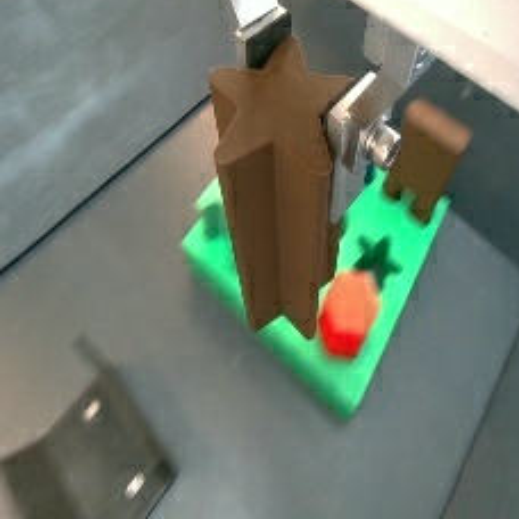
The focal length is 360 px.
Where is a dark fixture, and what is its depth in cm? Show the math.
Location: (92, 449)
Opposite edges: (51, 428), (160, 498)
Apparent size = √((160 − 51)² + (498 − 428)²) = 130 px
Real size ≈ 12.7 cm
Distance from the camera = focal length × real size / apparent size = 360 × 12.7 / 130 = 35.2 cm
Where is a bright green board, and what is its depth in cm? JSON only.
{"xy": [338, 383], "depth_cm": 34.4}
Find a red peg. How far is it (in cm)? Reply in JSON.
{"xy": [347, 315], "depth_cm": 31.7}
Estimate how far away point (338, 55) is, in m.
0.515
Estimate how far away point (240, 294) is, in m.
0.378
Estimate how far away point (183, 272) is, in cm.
44.2
